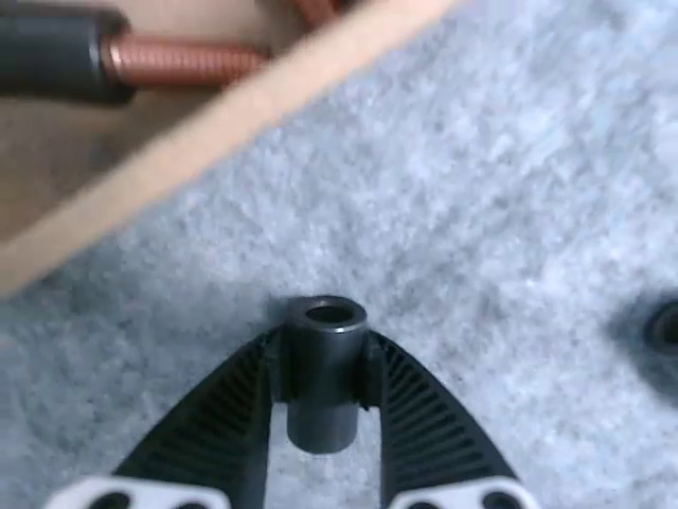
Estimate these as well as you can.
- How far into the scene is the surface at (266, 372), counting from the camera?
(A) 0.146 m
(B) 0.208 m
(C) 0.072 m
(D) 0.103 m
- D
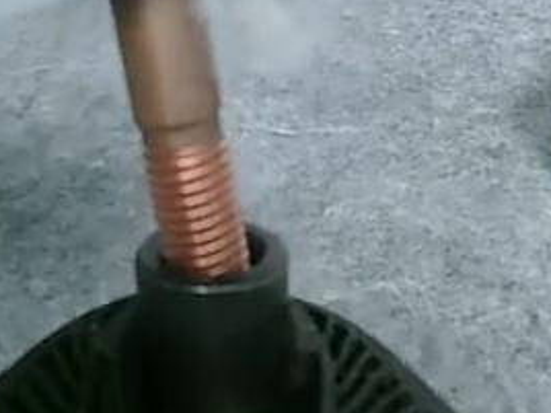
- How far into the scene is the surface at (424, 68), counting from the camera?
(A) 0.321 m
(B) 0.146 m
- A
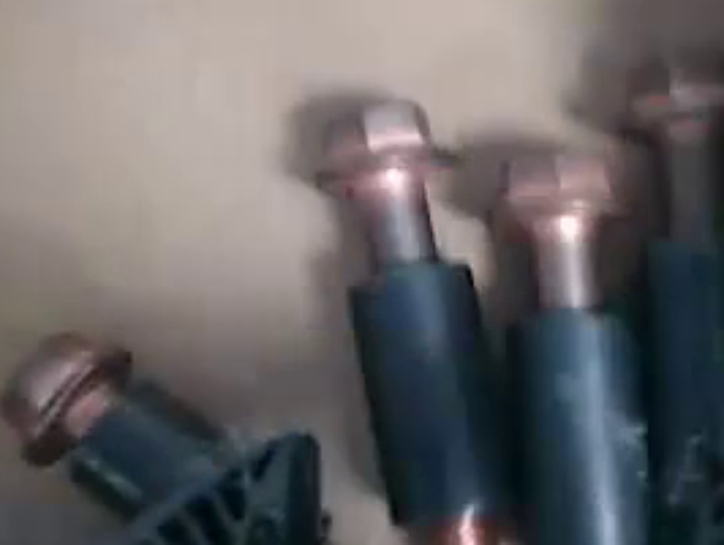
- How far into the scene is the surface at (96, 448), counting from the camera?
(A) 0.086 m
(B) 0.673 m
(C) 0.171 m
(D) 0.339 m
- C
